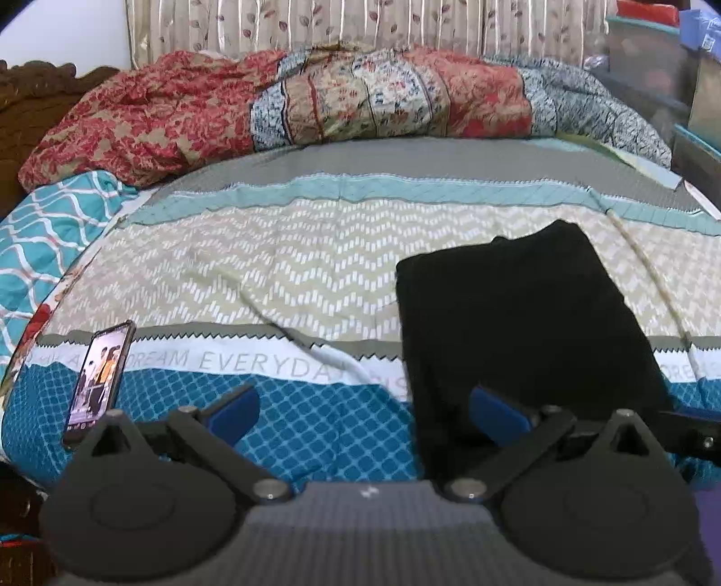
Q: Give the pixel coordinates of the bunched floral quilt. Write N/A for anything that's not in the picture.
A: (280, 104)
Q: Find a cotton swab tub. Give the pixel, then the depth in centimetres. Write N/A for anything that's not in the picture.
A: N/A
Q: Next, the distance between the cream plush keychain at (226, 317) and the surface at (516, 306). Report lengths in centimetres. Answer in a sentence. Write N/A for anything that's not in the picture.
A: N/A
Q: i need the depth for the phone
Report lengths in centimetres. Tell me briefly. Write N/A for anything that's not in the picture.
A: 27 cm or so.
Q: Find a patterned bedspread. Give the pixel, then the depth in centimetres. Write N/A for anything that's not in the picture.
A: (270, 280), 34 cm
